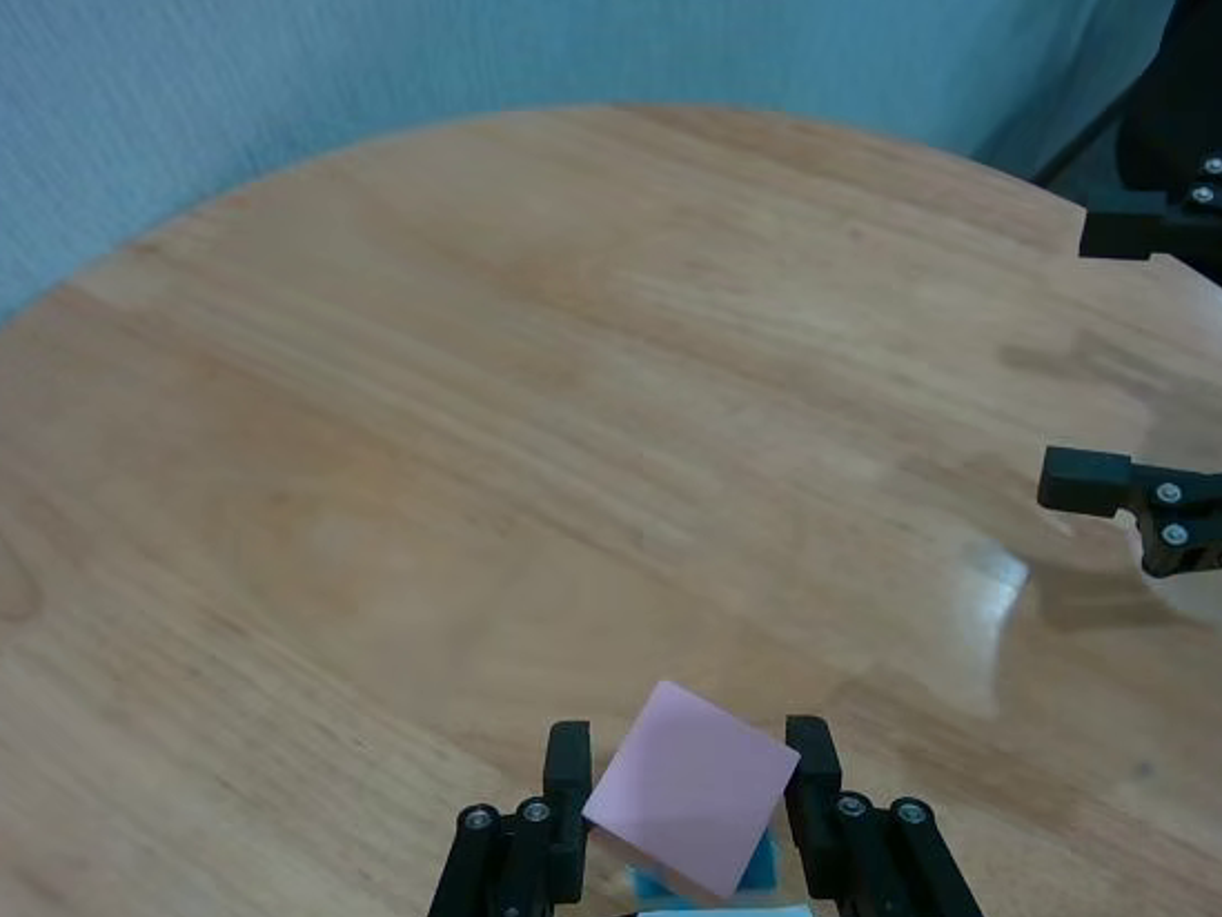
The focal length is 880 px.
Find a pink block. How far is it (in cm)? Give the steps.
Pixel: (691, 791)
Opposite edges: (653, 861), (734, 717)
Span in pixels = √((734 - 653)² + (861 - 717)²) = 165 px
Real span ≈ 2.9 cm
Distance from the camera = focal length × real span / span in pixels = 880 × 2.9 / 165 = 15.5 cm
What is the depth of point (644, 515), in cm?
29.3
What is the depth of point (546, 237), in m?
0.356
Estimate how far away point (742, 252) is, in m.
0.347
